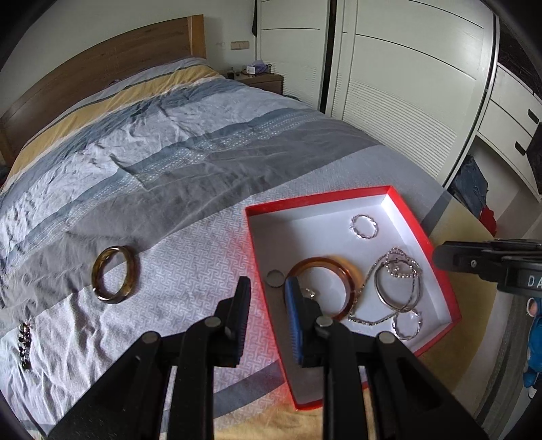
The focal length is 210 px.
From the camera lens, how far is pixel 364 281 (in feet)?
0.69

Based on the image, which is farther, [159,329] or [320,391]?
[159,329]

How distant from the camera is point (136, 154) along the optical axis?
385 millimetres

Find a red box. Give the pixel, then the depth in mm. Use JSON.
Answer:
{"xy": [318, 200], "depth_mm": 240}

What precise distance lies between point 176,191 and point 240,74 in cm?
154.9

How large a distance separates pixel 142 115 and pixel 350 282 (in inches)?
31.59

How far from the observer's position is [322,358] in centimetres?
6.6

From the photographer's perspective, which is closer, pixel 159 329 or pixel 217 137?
pixel 159 329

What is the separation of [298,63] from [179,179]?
139.8cm

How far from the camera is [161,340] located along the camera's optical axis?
0.209ft

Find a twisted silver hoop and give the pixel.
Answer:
(364, 216)

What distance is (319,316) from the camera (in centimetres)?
8.5

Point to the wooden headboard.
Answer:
(102, 64)

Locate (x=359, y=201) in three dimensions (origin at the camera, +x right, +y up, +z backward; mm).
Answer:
(122, 36, -259)

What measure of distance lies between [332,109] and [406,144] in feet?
1.81

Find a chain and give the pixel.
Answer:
[403,261]

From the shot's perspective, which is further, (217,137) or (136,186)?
(217,137)

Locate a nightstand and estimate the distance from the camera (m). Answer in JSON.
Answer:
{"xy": [264, 80], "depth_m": 1.262}

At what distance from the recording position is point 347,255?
230mm

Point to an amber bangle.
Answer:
[325,261]

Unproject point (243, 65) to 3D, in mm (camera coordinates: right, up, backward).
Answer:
(-220, 1428, -1410)

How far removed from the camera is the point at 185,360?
52 mm

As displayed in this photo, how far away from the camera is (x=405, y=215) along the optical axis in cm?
23.1
